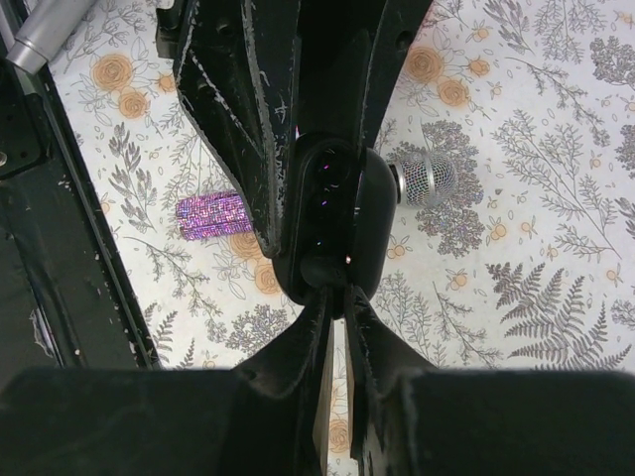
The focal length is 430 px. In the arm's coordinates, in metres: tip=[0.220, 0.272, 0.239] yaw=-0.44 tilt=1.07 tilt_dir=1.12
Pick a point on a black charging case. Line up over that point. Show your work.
Black charging case: pixel (337, 212)
Going straight down, the gripper lands at: (337, 315)
Error right in the picture: about 0.000 m
Error up in the picture: about 0.029 m
Picture right, in the arm's axes = (cos(yaw), sin(yaw)) = (cos(-0.44), sin(-0.44)) = (0.905, -0.426)
Picture up, in the arm's axes = (-sin(yaw), cos(yaw)) = (0.426, 0.905)
Move = error right * picture right + error up * picture up = 0.000 * (0.905, -0.426) + 0.029 * (0.426, 0.905) = (0.012, 0.026) m
Goal = tip + move = (0.220, 0.272) + (0.012, 0.026) = (0.232, 0.298) m
Length of the move = sqrt(0.012^2 + 0.026^2) = 0.029 m
Lined up before the move (within 0.02 m)? 0.029 >= 0.02, so no
